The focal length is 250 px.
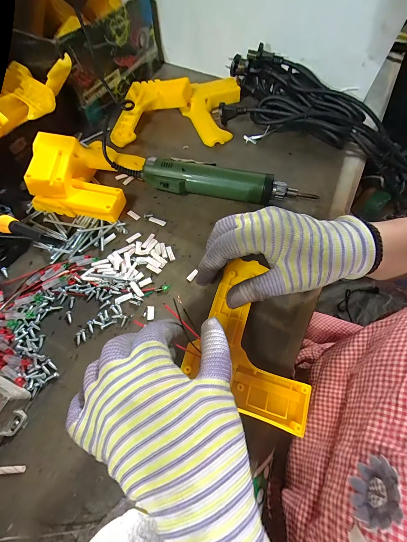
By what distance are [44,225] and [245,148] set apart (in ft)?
1.10

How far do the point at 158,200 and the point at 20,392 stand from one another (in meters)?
0.28

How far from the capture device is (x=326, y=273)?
0.21 m

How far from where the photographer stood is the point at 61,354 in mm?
266

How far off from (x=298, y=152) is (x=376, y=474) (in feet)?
1.39

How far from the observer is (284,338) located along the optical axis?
0.28 meters

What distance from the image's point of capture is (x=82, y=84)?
1.301 ft

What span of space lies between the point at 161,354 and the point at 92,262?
0.21m

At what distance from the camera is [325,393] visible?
24.5cm

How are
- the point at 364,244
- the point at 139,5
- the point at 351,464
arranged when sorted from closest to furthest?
the point at 351,464, the point at 364,244, the point at 139,5

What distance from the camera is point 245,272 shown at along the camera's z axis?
0.27m

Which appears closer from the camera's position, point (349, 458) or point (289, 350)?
point (349, 458)

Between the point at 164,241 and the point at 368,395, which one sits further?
the point at 164,241

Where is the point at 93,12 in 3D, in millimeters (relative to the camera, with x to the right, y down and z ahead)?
(-217, -508, 486)

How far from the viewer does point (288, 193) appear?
0.34 meters

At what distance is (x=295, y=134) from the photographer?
0.42m

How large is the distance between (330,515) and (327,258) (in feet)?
0.58

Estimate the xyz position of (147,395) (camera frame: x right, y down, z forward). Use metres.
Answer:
(-0.031, 0.068, 0.135)

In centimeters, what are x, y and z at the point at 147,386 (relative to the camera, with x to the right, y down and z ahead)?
(-3.1, 6.4, 13.8)

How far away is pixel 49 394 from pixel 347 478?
10.41 inches

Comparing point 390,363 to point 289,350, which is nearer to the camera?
point 390,363

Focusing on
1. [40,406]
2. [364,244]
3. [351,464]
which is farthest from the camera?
[40,406]

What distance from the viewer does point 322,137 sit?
1.347 feet
